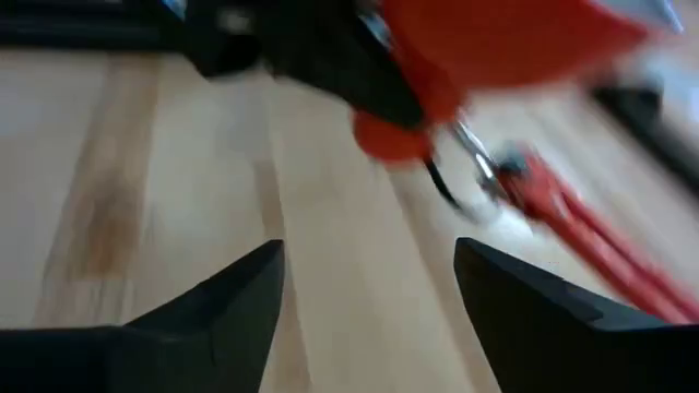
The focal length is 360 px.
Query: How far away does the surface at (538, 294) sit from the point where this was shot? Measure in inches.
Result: 3 inches
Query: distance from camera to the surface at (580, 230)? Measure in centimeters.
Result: 17 centimeters
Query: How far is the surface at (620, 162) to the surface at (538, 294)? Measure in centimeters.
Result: 44 centimeters
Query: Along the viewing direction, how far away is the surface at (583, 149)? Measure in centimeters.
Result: 41 centimeters
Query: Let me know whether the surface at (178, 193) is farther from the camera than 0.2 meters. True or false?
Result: true
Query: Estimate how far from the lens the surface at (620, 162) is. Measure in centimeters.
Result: 41 centimeters
